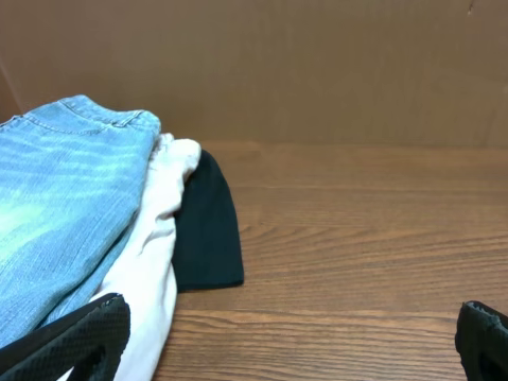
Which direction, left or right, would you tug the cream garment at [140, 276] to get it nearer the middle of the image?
right
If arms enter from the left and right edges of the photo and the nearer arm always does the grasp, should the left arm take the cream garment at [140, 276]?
yes
